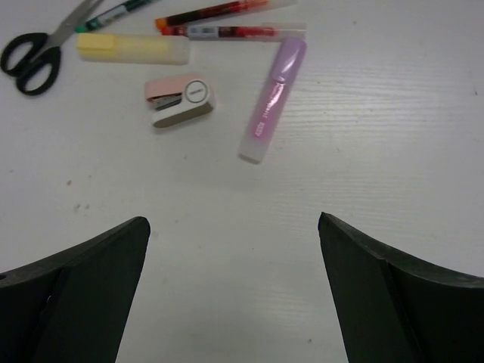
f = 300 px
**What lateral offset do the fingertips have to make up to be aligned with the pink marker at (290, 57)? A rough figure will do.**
Right 5 centimetres.

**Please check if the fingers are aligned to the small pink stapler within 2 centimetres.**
No.

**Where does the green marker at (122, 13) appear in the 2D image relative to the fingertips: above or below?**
Above.

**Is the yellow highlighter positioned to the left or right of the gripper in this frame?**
Left.

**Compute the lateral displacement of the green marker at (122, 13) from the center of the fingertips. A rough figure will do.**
Left 12 centimetres.

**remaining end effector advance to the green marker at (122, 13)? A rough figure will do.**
25 centimetres.

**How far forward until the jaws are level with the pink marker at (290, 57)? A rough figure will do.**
18 centimetres.

